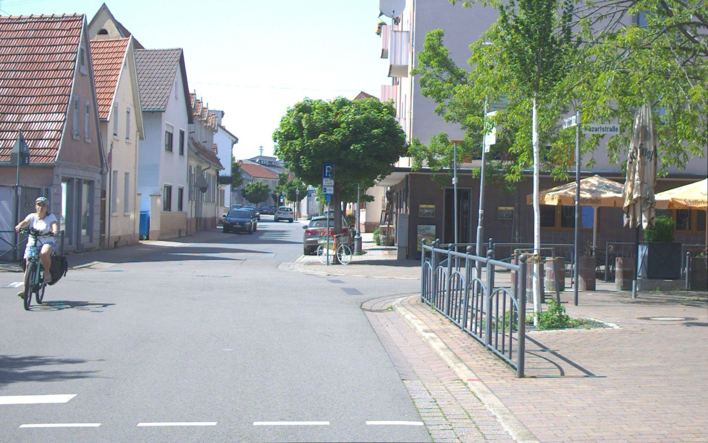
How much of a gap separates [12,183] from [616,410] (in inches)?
1050

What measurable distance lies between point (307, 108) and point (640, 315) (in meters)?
22.5

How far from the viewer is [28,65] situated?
40.1 metres

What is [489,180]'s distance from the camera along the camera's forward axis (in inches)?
1588

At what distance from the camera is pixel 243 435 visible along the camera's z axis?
8.09 metres

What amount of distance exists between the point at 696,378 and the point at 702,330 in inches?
171

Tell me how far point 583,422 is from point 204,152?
5869cm

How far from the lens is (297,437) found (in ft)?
26.4

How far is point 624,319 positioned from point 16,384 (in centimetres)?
857

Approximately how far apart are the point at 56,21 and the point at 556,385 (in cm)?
3358

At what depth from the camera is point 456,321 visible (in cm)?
1654

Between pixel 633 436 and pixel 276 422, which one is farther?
pixel 276 422

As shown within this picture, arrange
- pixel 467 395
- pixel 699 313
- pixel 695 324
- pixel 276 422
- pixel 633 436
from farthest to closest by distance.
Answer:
pixel 699 313, pixel 695 324, pixel 467 395, pixel 276 422, pixel 633 436

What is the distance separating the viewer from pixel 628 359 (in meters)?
12.0

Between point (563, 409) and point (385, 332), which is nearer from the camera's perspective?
point (563, 409)

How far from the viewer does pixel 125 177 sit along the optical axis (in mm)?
46952

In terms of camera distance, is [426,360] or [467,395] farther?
[426,360]

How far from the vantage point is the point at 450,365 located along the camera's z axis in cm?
1231

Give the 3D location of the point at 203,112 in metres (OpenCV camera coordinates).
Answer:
(-7.69, -5.38, 65.57)

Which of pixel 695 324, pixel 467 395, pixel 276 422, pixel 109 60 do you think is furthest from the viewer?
pixel 109 60

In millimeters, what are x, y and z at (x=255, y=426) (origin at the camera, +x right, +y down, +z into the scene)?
(-650, 1404, 8542)

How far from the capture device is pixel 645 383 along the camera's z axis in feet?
33.9

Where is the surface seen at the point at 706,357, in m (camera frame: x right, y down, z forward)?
(3.40, 1.34, 12.09)
